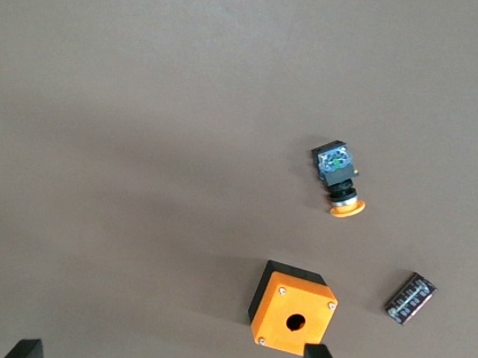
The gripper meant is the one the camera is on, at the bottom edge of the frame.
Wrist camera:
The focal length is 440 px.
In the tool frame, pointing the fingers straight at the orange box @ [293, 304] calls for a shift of 0.109 m to the right and 0.100 m down.
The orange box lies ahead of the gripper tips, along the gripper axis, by 0.311 m.
